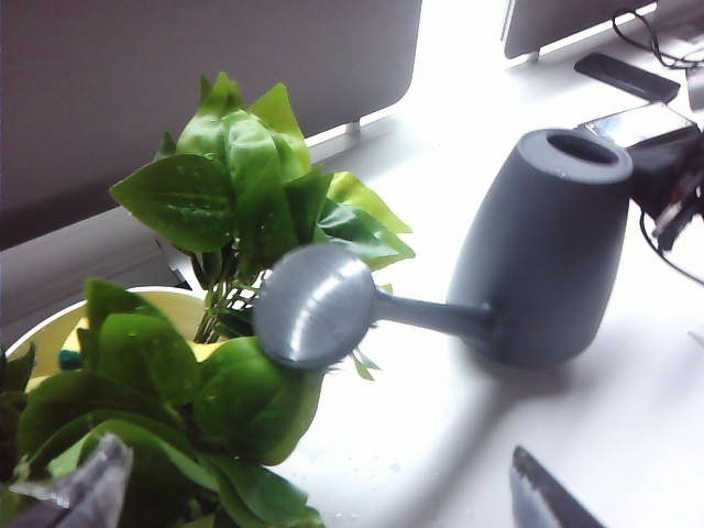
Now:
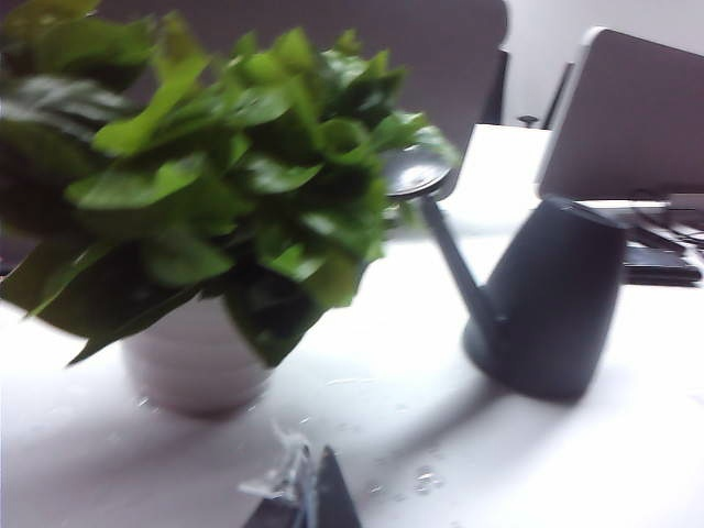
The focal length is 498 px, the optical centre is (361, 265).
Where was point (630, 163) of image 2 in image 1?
out of view
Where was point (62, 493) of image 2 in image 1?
out of view
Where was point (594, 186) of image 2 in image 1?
[571, 18]
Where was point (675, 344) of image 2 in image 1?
[673, 254]
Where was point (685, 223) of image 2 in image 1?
[674, 34]
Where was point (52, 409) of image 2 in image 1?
out of view
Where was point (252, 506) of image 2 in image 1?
out of view
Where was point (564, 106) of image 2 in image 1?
out of view
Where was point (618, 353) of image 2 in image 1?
[613, 291]
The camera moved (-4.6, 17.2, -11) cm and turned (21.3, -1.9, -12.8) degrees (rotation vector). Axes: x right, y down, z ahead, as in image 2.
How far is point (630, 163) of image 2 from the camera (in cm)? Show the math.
Same point in image 1: out of view, so can't triangulate
Estimated depth ≈ 105.7 cm
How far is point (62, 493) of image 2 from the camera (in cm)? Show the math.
Same point in image 1: out of view, so can't triangulate
Estimated depth ≈ 30.2 cm
